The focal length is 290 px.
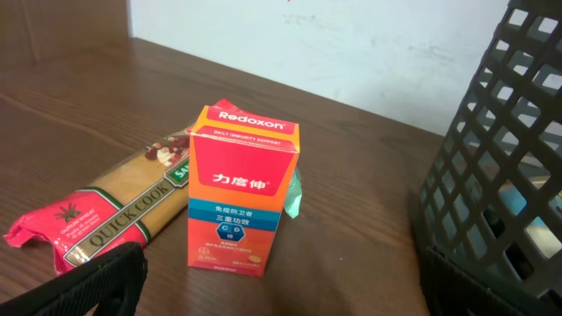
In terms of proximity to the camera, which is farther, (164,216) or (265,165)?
(164,216)

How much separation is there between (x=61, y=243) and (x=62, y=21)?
490mm

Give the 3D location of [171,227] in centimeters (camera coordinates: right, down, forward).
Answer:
(-11.1, 6.9, 28.5)

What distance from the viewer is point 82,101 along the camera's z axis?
0.426m

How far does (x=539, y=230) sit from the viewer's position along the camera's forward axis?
17.3 centimetres

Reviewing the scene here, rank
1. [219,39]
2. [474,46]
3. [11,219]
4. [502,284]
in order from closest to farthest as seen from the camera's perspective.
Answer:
[502,284], [11,219], [474,46], [219,39]

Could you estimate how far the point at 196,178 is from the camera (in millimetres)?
190

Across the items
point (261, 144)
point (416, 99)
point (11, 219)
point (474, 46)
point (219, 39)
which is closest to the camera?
point (261, 144)

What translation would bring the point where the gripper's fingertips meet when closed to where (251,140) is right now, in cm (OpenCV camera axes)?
(-1.8, -4.5, 8.2)

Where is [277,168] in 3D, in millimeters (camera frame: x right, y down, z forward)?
(-3, 7, 186)

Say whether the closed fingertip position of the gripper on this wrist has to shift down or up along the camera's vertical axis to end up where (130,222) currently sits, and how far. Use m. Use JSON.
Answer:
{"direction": "down", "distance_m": 0.022}

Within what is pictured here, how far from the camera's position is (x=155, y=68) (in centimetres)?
56.8

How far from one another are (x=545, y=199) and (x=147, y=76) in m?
0.575

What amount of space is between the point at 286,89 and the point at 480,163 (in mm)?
439

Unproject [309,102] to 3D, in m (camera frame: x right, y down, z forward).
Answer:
(0.055, -0.116, 0.587)

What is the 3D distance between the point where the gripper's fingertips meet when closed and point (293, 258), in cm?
20.1

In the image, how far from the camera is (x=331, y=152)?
45.4cm

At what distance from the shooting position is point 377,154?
1.565ft

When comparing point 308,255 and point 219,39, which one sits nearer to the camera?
point 308,255

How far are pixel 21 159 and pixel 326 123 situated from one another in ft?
1.421

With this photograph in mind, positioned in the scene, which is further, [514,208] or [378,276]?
[378,276]

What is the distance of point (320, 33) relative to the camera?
0.558 metres

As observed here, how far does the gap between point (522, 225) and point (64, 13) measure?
705mm

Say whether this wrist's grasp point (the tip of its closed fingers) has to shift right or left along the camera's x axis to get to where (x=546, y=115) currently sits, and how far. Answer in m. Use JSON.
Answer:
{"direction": "right", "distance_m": 0.161}

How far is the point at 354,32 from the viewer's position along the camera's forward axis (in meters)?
0.538

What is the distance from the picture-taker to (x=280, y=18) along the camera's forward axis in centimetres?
56.6

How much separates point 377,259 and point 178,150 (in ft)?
0.817
